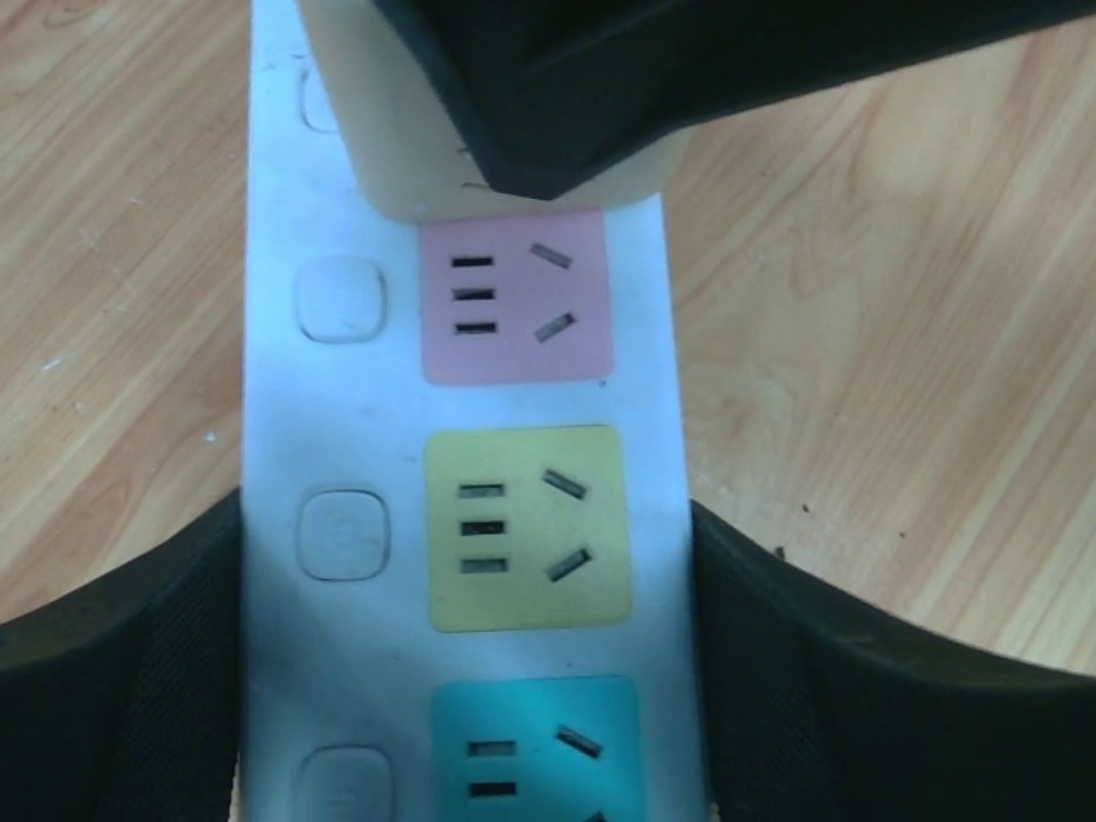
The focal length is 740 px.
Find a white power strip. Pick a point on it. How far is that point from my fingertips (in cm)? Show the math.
Where the fingertips would meet: pixel (485, 510), depth: about 14.9 cm
White power strip: pixel (488, 718), depth: about 11.6 cm
Ahead = object depth - fingertip depth = 11.6 - 14.9 = -3.3 cm
Right of the fingertips: about 0.1 cm
Down from the fingertips: about 2.9 cm
Straight-line distance = sqrt(ahead^2 + right^2 + down^2) = sqrt((-3.3)^2 + 0.1^2 + 2.9^2) = 4.4 cm
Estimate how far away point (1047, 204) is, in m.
0.167
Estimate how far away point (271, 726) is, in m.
0.114
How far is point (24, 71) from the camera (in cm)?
17.7
